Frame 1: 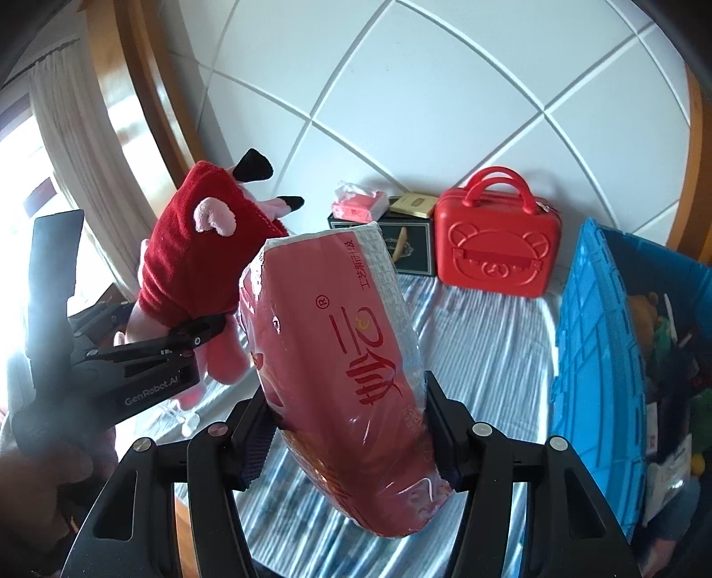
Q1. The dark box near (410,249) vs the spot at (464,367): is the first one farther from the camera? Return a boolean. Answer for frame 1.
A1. true

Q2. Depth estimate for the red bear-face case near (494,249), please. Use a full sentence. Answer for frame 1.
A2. The distance from the camera to the red bear-face case near (494,249) is 53 centimetres.

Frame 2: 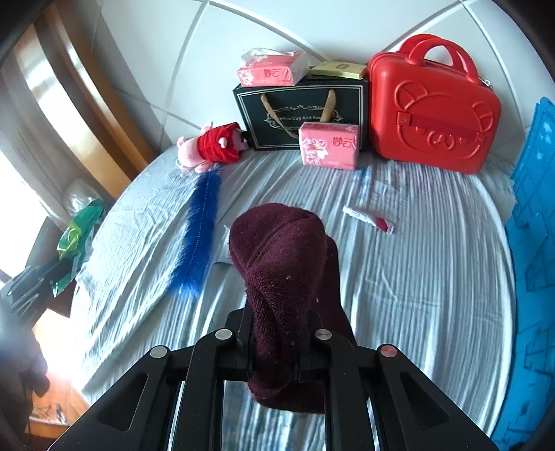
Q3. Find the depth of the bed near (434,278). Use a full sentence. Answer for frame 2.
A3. The scene depth at the bed near (434,278) is 27 centimetres.

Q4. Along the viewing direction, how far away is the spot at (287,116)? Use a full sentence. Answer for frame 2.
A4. From the lens, the spot at (287,116) is about 41 centimetres away.

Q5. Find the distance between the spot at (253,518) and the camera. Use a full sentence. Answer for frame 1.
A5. The spot at (253,518) has a depth from the camera of 38 centimetres.

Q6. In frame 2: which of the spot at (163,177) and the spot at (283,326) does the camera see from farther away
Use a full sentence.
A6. Of the pair the spot at (163,177) and the spot at (283,326), the one farther out is the spot at (163,177).

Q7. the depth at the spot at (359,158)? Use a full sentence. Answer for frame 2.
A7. The z-distance from the camera to the spot at (359,158) is 43 centimetres.

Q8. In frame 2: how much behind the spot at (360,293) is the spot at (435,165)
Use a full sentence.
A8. From the viewpoint, the spot at (435,165) is farther than the spot at (360,293) by approximately 7 centimetres.

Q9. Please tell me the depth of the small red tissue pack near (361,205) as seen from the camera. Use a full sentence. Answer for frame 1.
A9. The small red tissue pack near (361,205) is at a depth of 61 centimetres.

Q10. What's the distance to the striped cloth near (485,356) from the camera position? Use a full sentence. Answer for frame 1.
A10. The range from the camera to the striped cloth near (485,356) is 52 centimetres.

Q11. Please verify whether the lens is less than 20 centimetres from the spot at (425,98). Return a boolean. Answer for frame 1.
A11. false

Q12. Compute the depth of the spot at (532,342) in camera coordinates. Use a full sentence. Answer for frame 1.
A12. The depth of the spot at (532,342) is 51 centimetres.

